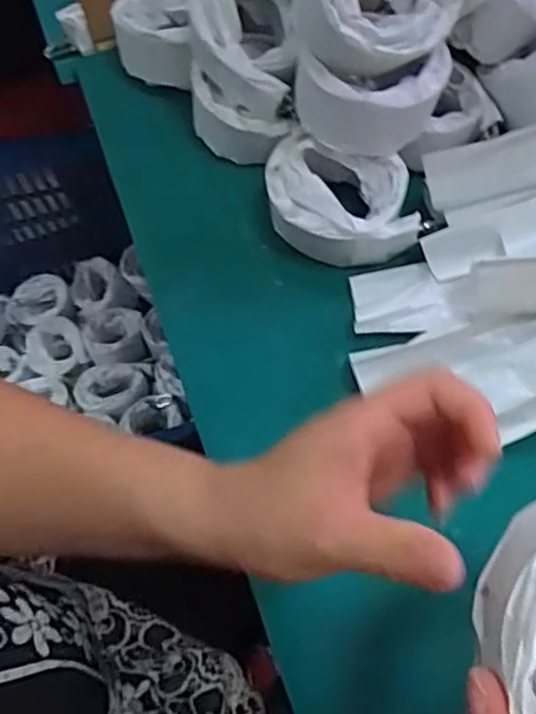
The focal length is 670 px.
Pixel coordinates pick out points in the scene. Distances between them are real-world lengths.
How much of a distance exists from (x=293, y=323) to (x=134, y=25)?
0.261 m

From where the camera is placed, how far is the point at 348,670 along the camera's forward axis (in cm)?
36.3

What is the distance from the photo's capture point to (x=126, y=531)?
31.0 centimetres

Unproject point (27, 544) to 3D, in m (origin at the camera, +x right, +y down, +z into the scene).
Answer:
(-0.110, 0.085, 0.346)

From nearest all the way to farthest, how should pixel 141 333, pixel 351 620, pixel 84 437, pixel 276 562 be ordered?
pixel 276 562 < pixel 84 437 < pixel 351 620 < pixel 141 333

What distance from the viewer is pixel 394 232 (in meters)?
0.429

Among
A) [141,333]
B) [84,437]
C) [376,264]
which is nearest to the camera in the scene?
[84,437]

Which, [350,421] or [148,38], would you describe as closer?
[350,421]

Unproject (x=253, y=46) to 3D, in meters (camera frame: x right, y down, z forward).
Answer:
(-0.012, -0.241, 0.501)

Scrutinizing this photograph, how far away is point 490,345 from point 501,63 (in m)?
0.213

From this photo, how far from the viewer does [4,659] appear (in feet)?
0.837

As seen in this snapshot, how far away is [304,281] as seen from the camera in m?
0.472

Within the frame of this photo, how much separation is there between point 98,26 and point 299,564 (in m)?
0.537

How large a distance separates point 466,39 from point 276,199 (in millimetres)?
174

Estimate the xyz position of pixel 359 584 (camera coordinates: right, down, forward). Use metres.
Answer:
(0.050, 0.118, 0.371)

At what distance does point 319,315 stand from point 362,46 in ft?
0.623

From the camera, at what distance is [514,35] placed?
438 mm

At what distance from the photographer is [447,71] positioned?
419 mm

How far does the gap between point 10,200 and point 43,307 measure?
0.716 feet

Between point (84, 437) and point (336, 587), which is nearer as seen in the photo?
point (84, 437)

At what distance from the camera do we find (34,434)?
1.092 ft

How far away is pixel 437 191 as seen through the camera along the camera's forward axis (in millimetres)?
443

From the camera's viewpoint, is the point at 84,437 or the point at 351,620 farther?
the point at 351,620
